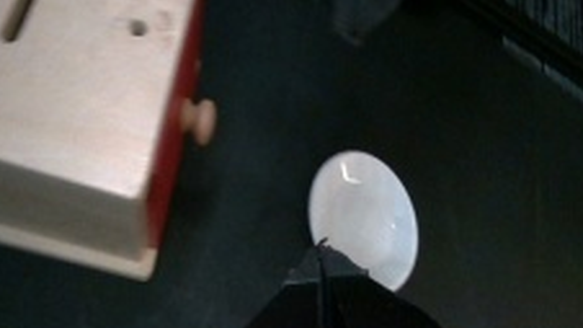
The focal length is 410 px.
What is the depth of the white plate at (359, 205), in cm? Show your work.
Actual size ≈ 9.5 cm
Edge pixels: (316, 180), (417, 246)
Size in the image = √((417 - 316)² + (246 - 180)²) = 121 px
Depth = focal length · actual size / size in the image = 410 · 9.5 / 121 = 32.2 cm
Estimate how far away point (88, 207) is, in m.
0.204
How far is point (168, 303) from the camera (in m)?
0.278
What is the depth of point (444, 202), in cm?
38.3
